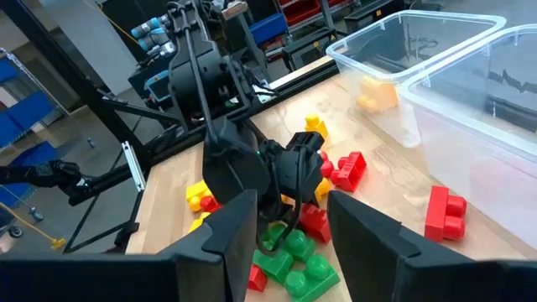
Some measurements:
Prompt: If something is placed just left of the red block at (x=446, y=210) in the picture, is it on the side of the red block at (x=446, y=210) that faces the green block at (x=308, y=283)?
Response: Yes.

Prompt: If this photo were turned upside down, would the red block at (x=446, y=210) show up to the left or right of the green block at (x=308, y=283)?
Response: Left.

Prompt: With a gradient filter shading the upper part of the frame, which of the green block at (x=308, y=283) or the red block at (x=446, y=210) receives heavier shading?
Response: The red block.

